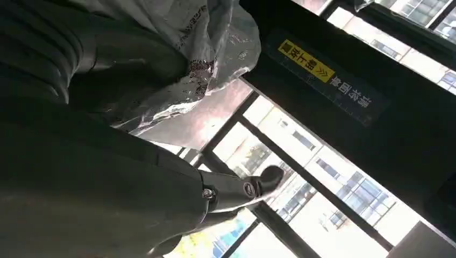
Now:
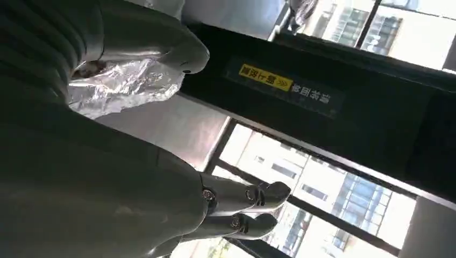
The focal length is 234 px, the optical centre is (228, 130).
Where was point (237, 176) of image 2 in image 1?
[256, 136]
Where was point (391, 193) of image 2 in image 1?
hidden
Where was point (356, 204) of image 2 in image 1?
[366, 191]
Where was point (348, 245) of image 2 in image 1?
[345, 225]
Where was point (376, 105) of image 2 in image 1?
[419, 124]
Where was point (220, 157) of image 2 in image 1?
[244, 115]
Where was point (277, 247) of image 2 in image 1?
[276, 210]
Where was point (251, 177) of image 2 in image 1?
[269, 141]
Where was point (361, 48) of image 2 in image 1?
[436, 28]
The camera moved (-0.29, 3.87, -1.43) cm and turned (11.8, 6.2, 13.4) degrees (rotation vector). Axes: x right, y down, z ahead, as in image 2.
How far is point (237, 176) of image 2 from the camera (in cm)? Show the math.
In image 1: (256, 136)
Lens distortion: small
With the camera's turn undone = (256, 136) rotated by (-11.8, -6.2, -13.4) degrees = (237, 181)
Shift in y = 181 - 176 = 5 px, too small to triangulate
Depth by eye ~ 269.7 cm
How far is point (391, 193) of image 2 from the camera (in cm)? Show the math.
In image 1: hidden, so can't triangulate
Depth by eye ~ 237.9 cm
